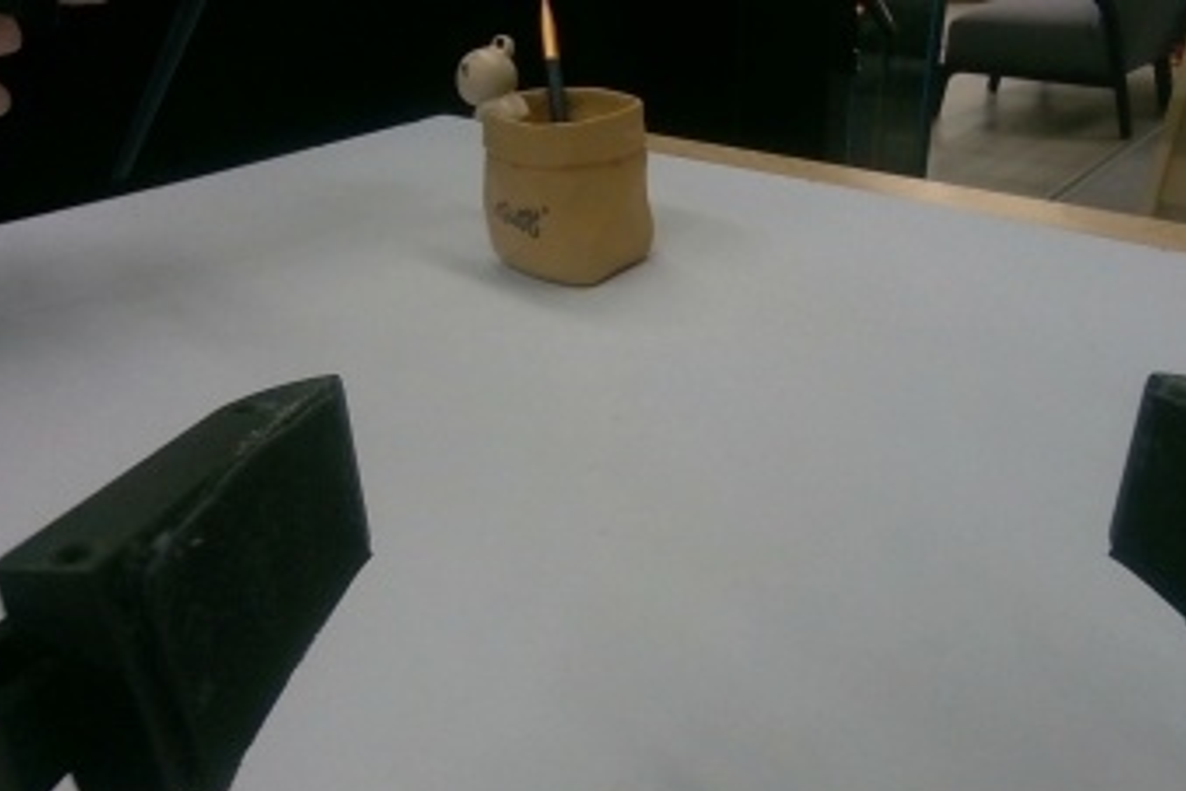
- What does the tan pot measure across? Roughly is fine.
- 8 cm
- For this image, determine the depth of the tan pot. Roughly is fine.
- 35 cm
